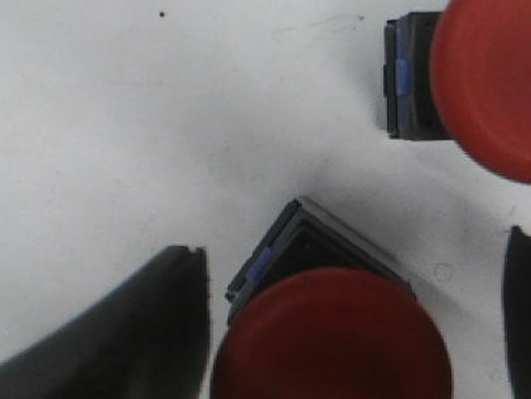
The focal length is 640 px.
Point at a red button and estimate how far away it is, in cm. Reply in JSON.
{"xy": [331, 370], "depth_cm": 10.0}
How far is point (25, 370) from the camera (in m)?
0.07
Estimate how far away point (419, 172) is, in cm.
17.7
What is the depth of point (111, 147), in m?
0.17
